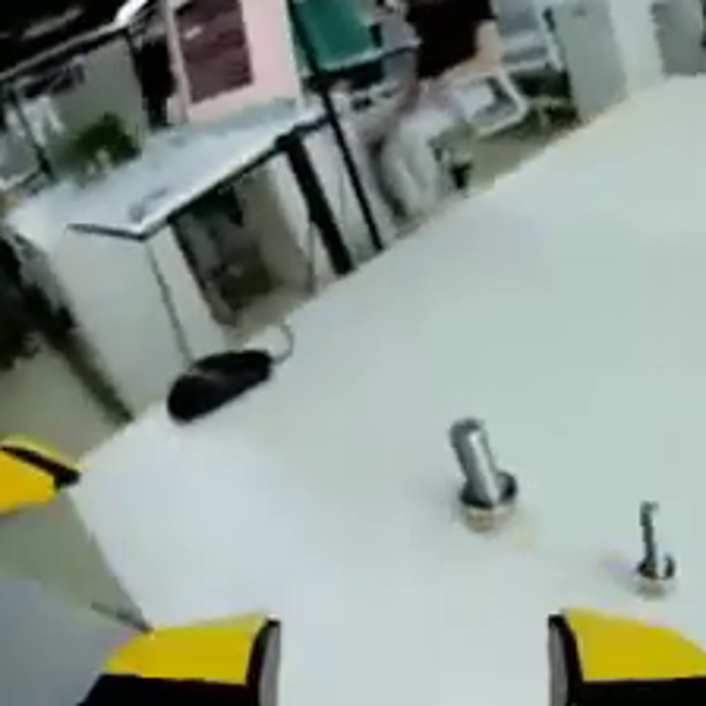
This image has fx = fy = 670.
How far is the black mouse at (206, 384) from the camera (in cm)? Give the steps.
Real size: about 10.5 cm
Edge pixels: (169, 407), (264, 351)
Apparent size = sqrt((264 - 169)^2 + (407 - 351)^2) = 110 px
Distance = focal length * real size / apparent size = 670 * 10.5 / 110 = 64.0 cm
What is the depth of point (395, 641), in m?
0.320
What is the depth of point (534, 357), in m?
0.509
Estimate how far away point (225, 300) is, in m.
2.824
